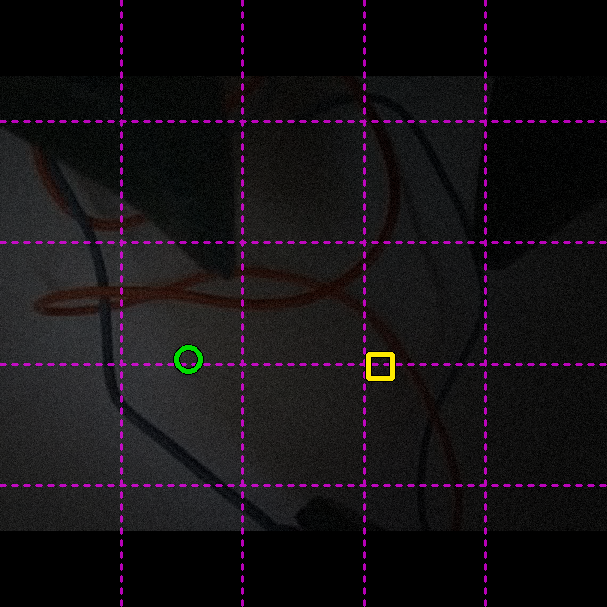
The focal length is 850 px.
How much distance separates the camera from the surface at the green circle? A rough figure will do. 19 cm
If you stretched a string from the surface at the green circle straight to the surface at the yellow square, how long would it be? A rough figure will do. 5 cm
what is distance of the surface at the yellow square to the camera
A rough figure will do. 20 cm
